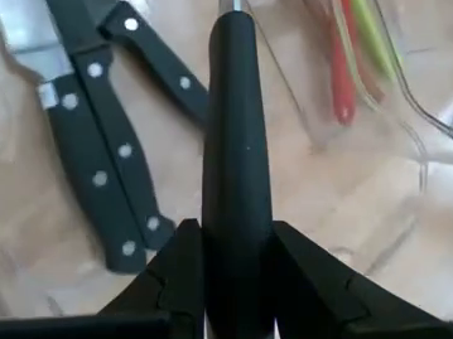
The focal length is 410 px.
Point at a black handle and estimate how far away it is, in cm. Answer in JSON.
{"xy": [83, 153], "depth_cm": 18.1}
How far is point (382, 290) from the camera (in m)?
0.07
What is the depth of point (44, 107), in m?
0.18
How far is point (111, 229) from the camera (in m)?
0.19
